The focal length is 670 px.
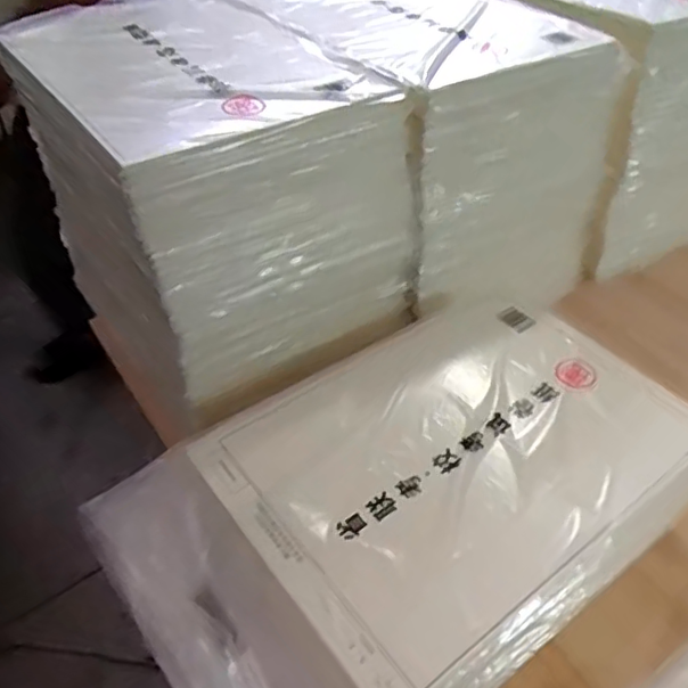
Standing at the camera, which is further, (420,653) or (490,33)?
(490,33)

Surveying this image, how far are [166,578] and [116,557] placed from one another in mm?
40

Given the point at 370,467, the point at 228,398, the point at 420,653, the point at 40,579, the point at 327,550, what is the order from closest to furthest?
1. the point at 420,653
2. the point at 327,550
3. the point at 370,467
4. the point at 228,398
5. the point at 40,579

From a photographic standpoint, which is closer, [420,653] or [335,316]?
[420,653]

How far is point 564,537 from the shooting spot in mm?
499

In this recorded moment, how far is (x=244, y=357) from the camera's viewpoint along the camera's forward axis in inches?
26.43

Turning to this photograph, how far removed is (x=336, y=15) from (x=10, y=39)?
0.365 meters

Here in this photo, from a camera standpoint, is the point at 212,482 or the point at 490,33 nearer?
the point at 212,482

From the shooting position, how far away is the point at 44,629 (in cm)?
145.2

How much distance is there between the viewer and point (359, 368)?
2.070ft

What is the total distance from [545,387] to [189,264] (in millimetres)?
335

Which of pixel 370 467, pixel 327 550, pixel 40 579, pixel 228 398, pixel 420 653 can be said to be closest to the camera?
pixel 420 653

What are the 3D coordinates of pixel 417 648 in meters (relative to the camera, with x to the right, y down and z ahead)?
(0.049, 0.200, 0.446)

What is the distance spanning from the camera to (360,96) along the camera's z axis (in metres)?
0.579

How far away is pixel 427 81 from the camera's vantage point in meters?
0.602

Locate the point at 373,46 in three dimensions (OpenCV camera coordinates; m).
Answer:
(0.030, -0.305, 0.680)

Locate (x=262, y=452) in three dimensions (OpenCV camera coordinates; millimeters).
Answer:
(-68, 91, 568)

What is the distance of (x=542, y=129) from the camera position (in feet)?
2.231

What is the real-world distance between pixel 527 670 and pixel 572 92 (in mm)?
546

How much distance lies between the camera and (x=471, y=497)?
0.528 metres

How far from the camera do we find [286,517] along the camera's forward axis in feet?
1.684

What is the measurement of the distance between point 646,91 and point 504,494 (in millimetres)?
539

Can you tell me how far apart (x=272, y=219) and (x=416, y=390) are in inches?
7.90
